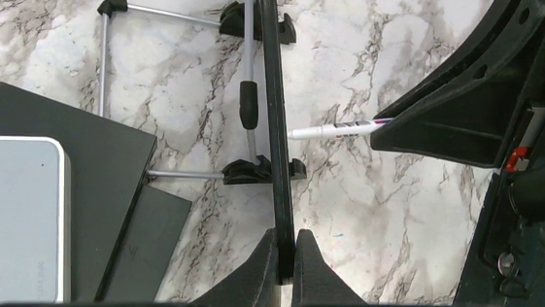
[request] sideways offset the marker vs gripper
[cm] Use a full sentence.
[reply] Measured sideways from the fingers, the position of the marker is 4.1 centimeters to the right.
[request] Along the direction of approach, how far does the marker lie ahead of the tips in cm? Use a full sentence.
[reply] Ignoring sideways offset, the marker is ahead of the fingertips along the tool axis by 11.5 centimeters.
